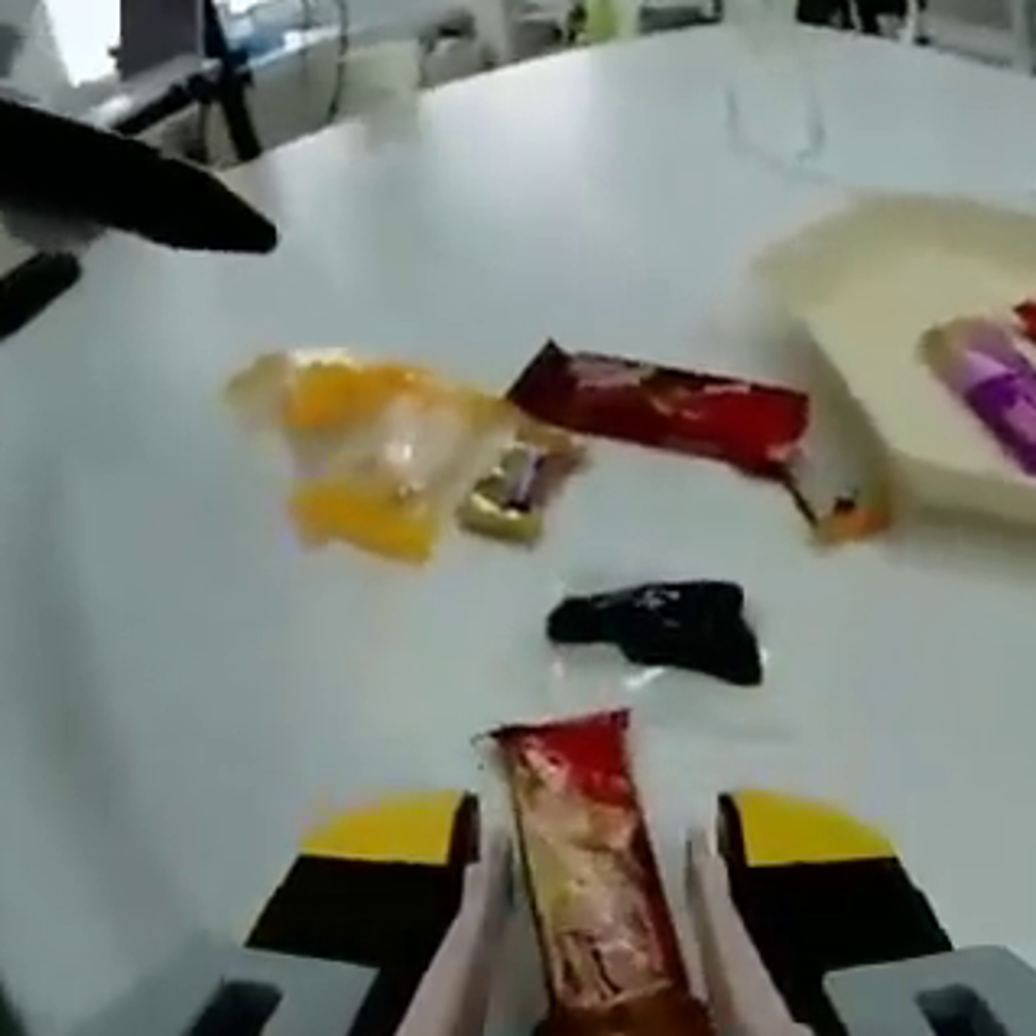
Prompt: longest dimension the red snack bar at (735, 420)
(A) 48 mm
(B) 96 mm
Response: B

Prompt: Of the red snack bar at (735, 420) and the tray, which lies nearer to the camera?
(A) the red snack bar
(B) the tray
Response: A

